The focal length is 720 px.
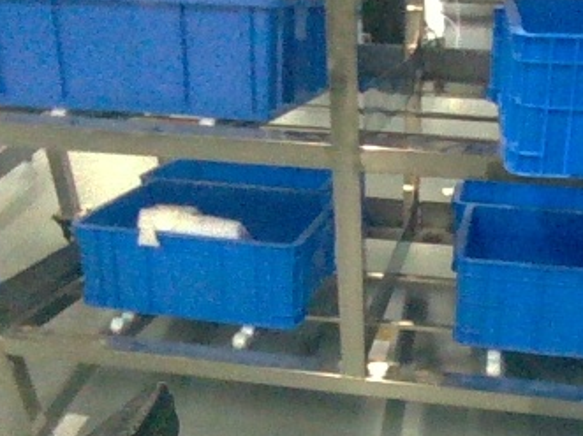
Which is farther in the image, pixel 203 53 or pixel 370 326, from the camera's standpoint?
pixel 370 326

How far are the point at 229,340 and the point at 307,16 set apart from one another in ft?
2.059

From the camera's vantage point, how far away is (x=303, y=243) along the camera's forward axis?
124.7 cm

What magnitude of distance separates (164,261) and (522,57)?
2.541 ft

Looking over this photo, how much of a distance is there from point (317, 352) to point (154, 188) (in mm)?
522

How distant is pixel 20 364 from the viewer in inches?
55.43

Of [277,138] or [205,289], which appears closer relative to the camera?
[277,138]

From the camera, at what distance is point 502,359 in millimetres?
1249

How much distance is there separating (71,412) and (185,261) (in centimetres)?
49.6

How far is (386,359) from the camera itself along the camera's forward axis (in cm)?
128.8

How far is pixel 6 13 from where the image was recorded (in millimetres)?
1104

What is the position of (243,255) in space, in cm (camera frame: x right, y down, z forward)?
(-7.8, 6.6, 125.1)

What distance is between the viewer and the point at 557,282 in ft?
3.620

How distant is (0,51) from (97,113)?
0.158 metres

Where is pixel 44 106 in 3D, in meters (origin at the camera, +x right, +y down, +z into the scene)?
(-0.361, -0.166, 1.140)

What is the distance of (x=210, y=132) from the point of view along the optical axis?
1.033m

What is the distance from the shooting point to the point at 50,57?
3.632 feet

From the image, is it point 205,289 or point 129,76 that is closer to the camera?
point 129,76

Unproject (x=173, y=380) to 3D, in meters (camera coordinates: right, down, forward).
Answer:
(-0.250, 0.355, 1.599)

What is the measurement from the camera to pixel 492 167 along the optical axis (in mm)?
872

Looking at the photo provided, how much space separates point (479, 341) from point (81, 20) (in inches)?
31.32
